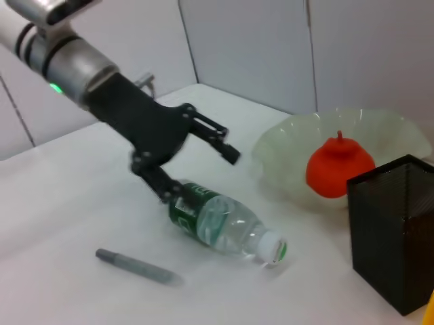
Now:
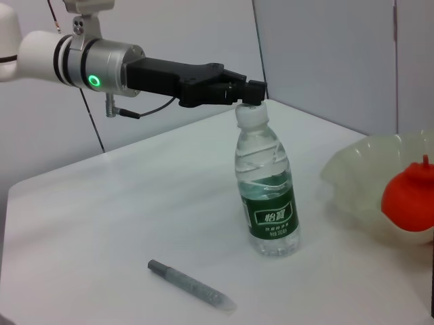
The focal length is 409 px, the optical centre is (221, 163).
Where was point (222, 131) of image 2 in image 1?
hidden
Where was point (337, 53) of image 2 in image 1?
[259, 39]
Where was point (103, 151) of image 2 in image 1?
[33, 145]
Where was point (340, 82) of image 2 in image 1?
[264, 66]
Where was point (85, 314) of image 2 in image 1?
[36, 307]
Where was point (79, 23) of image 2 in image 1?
moved
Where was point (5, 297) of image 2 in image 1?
out of view
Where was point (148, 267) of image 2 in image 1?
[96, 255]
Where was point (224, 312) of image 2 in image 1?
[174, 288]
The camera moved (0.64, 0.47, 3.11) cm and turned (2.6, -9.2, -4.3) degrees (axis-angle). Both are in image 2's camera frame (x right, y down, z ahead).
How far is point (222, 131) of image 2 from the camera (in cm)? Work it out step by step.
In image 1: hidden, so can't triangulate
Depth ≈ 85.6 cm
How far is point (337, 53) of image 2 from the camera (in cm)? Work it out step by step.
In image 1: (259, 39)
Lens distortion: small
Without the rotation = (259, 39) rotated by (-2.6, 9.2, 4.3) degrees = (335, 61)
Parallax in y = 61 - 53 = 8 px, too small to triangulate
Depth ≈ 69.8 cm
